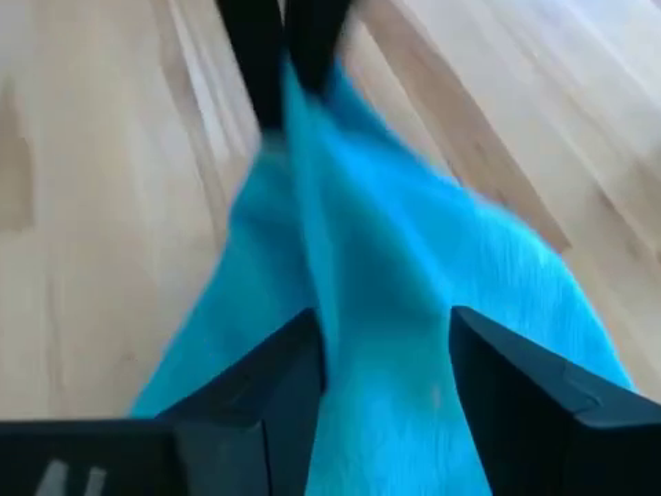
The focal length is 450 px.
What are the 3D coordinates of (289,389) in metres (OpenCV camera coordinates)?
(-0.006, 0.022, 0.069)

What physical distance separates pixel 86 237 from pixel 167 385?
0.09 meters

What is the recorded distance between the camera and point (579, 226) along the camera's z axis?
10.12 inches

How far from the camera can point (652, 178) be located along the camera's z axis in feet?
0.93

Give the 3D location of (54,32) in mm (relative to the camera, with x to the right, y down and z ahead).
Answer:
(-186, -145, 304)

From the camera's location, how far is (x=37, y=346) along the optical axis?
199 mm

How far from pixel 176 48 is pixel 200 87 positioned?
0.139 ft

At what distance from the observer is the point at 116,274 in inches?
8.62

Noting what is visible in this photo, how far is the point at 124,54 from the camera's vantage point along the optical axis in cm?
29.9

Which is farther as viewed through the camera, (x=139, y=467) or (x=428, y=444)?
(x=428, y=444)

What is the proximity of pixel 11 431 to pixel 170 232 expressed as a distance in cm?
20.7

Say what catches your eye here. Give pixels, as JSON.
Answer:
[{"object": "towel", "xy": [375, 276]}]

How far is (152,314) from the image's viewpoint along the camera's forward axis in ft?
0.69

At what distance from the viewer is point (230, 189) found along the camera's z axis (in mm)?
250

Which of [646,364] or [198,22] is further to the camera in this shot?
[198,22]

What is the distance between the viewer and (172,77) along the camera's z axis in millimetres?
292

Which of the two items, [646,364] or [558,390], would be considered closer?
[558,390]

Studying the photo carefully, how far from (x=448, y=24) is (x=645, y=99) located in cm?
15.9
